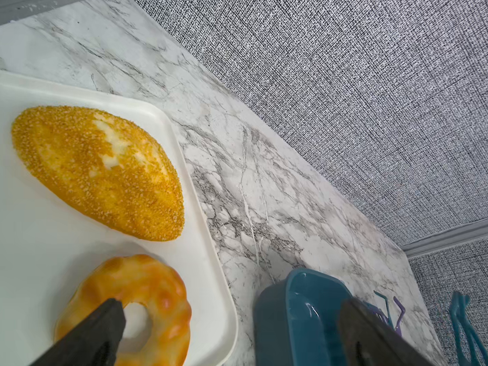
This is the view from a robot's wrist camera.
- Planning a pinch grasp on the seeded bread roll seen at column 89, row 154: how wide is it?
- 8.7cm.
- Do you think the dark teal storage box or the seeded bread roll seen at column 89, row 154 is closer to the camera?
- The seeded bread roll.
